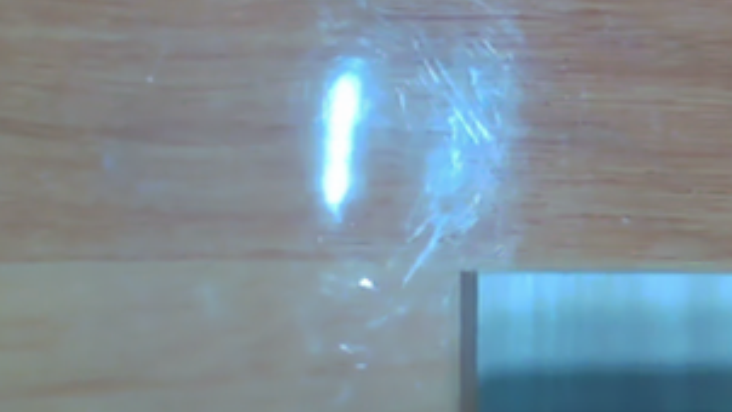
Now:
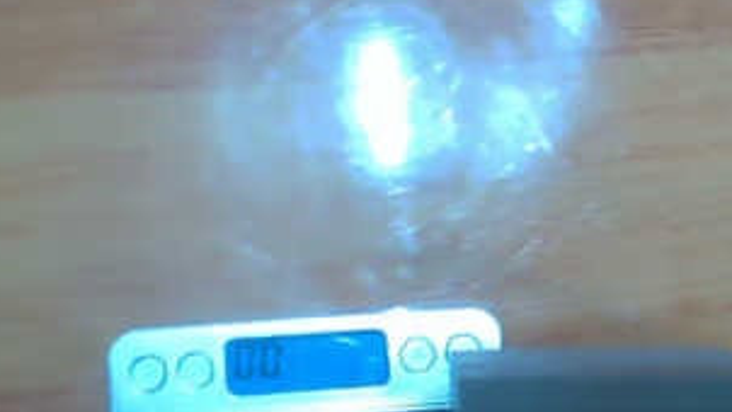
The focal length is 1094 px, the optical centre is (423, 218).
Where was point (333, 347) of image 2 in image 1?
out of view
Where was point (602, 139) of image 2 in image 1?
[292, 349]
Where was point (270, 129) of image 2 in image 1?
out of view
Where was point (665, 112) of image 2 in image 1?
[362, 326]
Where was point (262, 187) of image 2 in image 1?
out of view
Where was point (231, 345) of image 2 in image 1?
out of view
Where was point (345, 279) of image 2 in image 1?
out of view
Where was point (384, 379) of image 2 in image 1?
out of view
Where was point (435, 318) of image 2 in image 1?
out of view
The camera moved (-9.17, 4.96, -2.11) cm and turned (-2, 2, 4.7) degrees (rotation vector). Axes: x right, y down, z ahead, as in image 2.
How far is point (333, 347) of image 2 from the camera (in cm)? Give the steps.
In image 1: out of view, so can't triangulate
Estimated depth ≈ 29.5 cm
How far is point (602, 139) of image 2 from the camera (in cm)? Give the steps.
In image 1: (292, 349)
Lens distortion: small
With the camera's turn undone = (292, 349) rotated by (2, -2, -4.7) degrees = (263, 323)
Shift in x = 263 − 602 = -339 px
Pixels from centre = 263 − 423 = -160 px
Depth = (focal length × move right − pixels from centre × move ahead) ÷ shift = (1094 × (-9.17) − (-160) × (-2.11)) ÷ (-339) = (-10031.98 − 337.6) ÷ (-339) = -10369.58 ÷ (-339) = 30.6 cm
